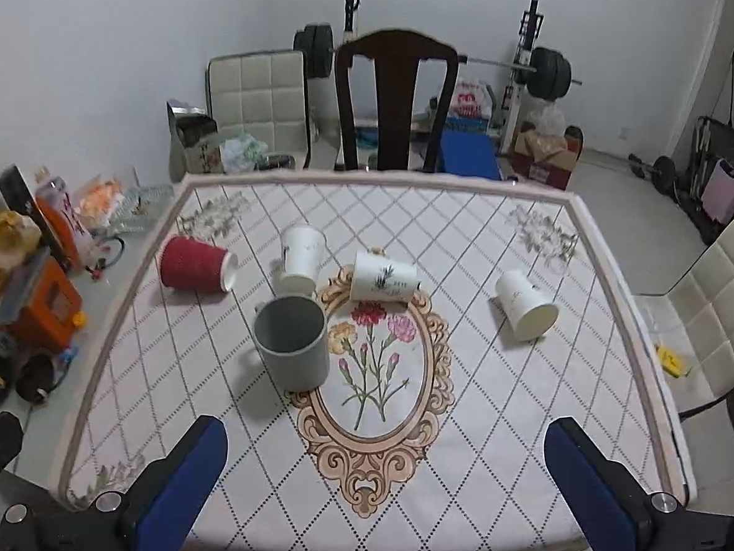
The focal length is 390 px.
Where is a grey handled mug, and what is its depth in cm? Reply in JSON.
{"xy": [288, 326], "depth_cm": 44.9}
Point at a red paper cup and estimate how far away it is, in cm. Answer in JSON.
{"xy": [199, 267], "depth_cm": 51.0}
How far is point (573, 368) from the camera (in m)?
0.503
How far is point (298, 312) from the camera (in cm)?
44.2
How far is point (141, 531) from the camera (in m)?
0.062
